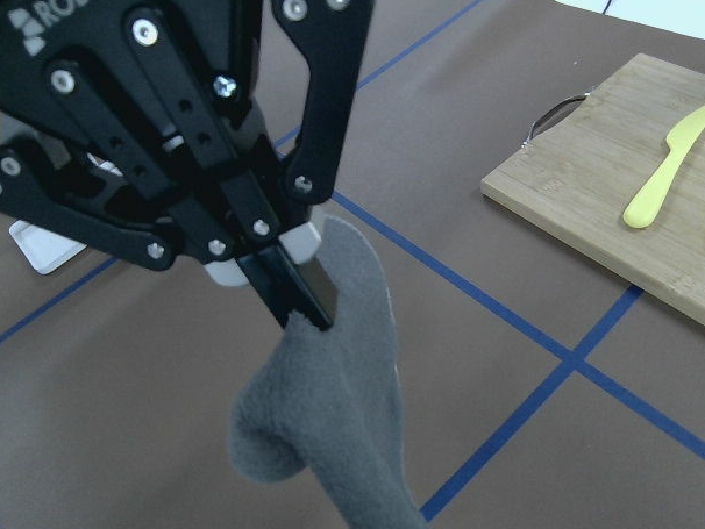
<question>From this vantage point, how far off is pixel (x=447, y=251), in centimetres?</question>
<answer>Around 47.3 centimetres</answer>
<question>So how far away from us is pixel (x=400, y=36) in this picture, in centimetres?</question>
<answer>Around 71.1 centimetres</answer>
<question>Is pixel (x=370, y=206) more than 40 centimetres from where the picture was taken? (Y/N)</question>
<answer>Y</answer>
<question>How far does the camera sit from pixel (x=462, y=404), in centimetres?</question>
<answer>Around 38.5 centimetres</answer>
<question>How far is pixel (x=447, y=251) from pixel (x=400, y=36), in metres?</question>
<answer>Around 0.376 metres</answer>
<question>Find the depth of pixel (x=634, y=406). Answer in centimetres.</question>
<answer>Around 35.8 centimetres</answer>
